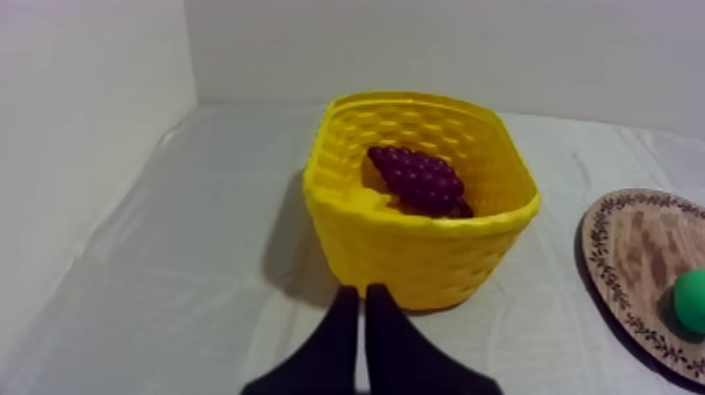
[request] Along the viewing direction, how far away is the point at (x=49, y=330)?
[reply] Looks like 30.6 centimeters.
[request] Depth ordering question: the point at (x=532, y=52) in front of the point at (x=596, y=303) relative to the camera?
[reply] Nope.
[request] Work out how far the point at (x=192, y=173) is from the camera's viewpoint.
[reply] 52.7 centimeters, roughly.
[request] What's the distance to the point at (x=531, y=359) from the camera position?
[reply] The camera is 28.5 centimeters from the point at (x=531, y=359).
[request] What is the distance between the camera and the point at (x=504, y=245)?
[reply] Roughly 28.1 centimeters.
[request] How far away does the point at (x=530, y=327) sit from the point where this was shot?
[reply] About 31.1 centimeters.
